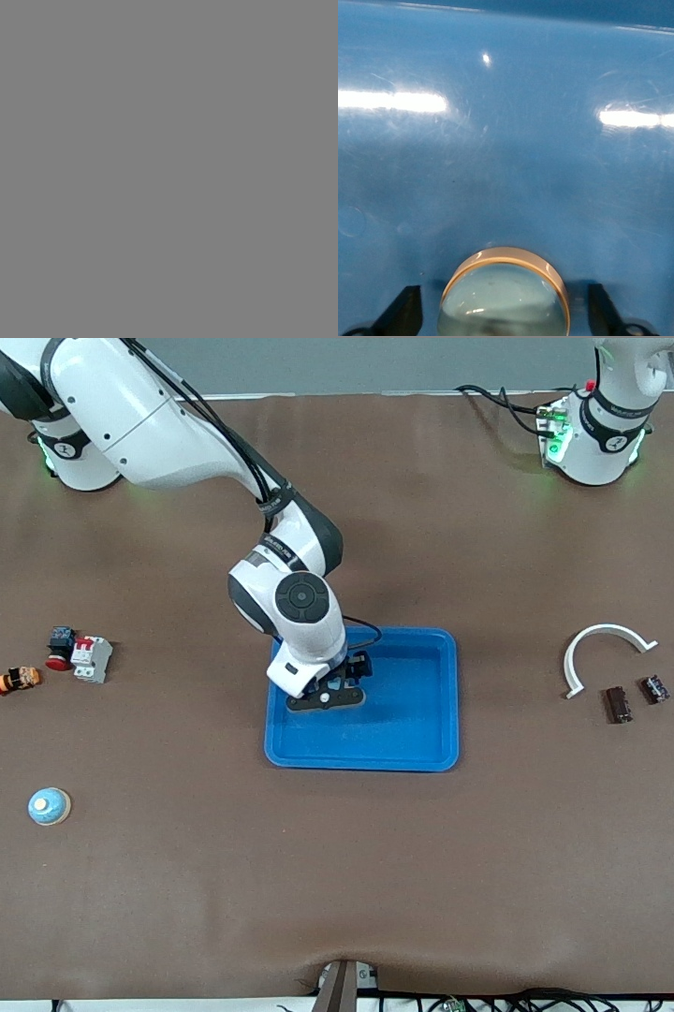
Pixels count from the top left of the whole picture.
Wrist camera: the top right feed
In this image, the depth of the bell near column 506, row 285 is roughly 123 mm.
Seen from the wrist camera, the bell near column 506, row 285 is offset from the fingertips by 3 mm right.
